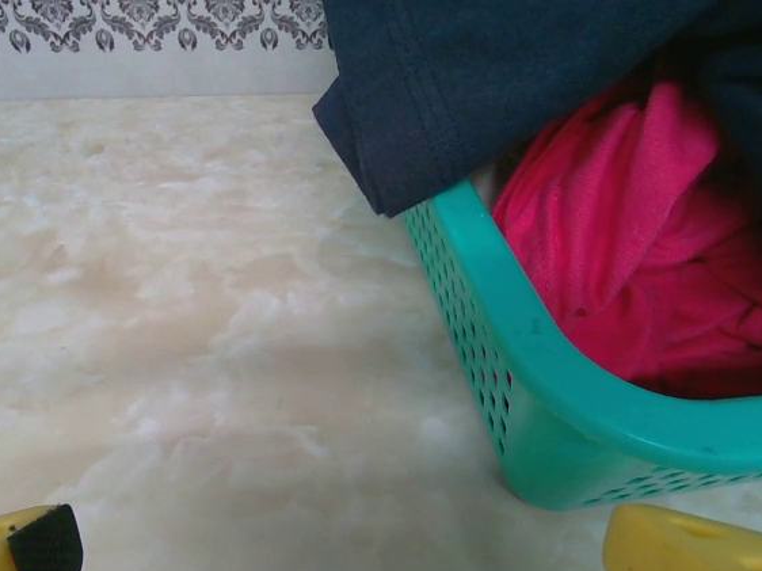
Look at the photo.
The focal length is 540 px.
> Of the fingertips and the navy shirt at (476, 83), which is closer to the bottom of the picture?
The fingertips
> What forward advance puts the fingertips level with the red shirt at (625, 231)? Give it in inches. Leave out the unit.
3.7
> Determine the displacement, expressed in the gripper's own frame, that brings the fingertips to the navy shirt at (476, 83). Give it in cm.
right: 3.5, up: 7.0, forward: 8.1
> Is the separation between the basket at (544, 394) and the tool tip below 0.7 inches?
Nope
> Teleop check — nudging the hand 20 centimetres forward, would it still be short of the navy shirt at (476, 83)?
Nope
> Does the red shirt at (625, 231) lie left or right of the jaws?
right
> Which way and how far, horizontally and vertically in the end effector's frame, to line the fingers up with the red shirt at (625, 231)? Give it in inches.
right: 3.5, up: 1.1
